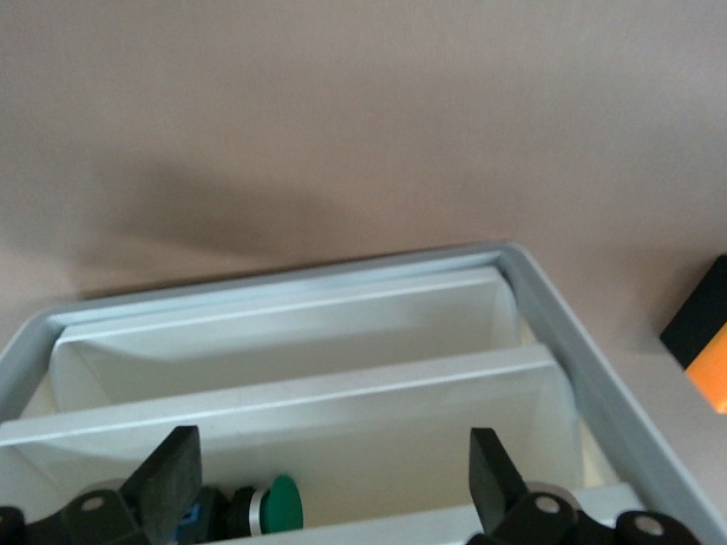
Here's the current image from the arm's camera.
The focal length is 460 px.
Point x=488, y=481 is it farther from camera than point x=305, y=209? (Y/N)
N
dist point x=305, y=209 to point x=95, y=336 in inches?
~5.4 inches
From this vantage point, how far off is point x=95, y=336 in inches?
~9.9 inches
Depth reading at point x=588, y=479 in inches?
~7.4 inches
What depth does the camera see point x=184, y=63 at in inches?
~7.9 inches
